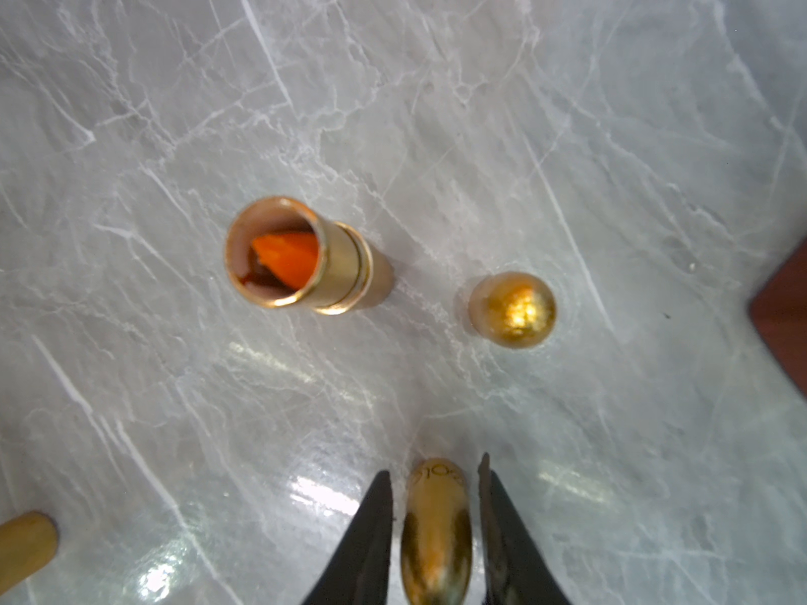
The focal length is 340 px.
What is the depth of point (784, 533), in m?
0.104
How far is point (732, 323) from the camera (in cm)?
10.6
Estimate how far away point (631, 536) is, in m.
0.106
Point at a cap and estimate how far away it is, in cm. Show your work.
Pixel: (438, 534)
Edges: (403, 531), (471, 531)
Size in pixels = 471 - 403 = 68 px
True size: about 1.6 cm
Distance = focal length * true size / size in pixels = 340 * 1.6 / 68 = 8.0 cm
